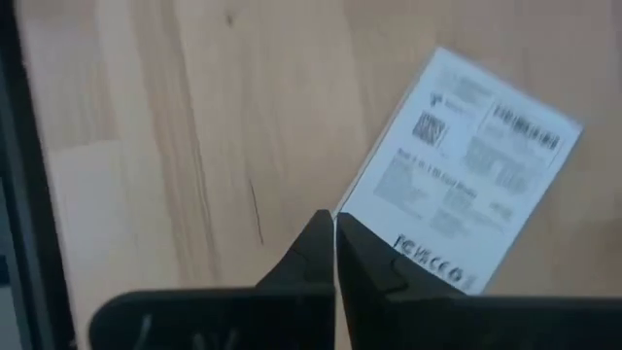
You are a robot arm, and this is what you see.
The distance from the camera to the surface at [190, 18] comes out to 17.1 cm.
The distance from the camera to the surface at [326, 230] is 8.5 cm.
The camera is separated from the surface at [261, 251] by 17.4 cm.
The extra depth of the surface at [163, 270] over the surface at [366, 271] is 10.8 cm.
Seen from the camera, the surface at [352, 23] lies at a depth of 16.8 cm.
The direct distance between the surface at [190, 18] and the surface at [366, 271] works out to 16.7 cm.
